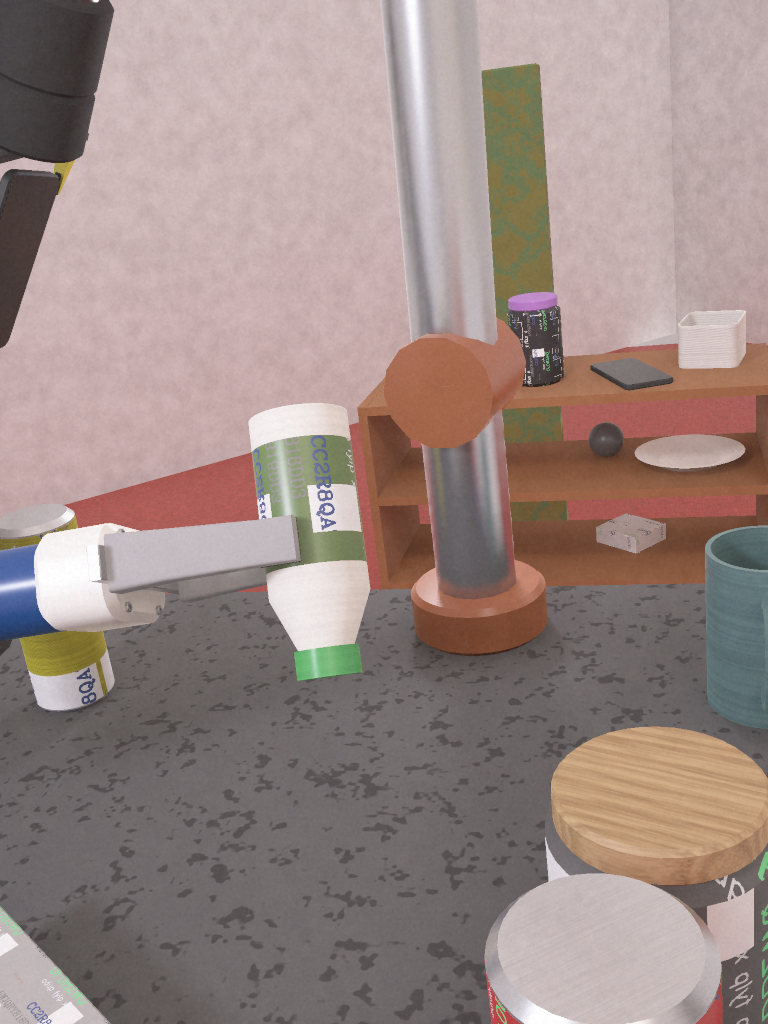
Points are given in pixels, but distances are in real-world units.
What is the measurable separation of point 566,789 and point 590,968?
0.098m

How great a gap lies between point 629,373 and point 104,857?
116.2cm

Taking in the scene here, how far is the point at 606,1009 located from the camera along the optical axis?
0.278 m

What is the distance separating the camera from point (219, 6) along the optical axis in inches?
140.33

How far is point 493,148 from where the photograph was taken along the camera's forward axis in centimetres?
224.7

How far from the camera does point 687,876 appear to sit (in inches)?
13.78

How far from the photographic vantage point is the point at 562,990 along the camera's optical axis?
0.286m

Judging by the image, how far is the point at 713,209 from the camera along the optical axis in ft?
15.269

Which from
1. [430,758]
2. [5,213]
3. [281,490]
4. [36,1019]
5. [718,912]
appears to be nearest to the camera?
[718,912]

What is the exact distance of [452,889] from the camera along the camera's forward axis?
505mm

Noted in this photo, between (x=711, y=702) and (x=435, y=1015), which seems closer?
(x=435, y=1015)

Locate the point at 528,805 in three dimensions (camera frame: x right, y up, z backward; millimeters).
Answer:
(76, -155, -558)

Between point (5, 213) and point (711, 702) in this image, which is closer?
point (711, 702)

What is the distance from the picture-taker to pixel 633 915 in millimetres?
308

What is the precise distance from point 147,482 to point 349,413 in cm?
86.4

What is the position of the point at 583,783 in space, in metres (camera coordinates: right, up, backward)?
(0.073, -0.100, -0.388)

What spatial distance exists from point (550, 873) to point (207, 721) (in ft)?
1.104

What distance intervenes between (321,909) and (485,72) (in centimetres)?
203.4

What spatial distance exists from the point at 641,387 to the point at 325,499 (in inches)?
42.89

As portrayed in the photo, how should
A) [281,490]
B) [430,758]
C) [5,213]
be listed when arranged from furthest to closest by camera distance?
[5,213], [430,758], [281,490]

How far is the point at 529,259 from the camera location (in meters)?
2.315

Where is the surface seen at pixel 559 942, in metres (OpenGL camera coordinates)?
(0.050, -0.123, -0.302)
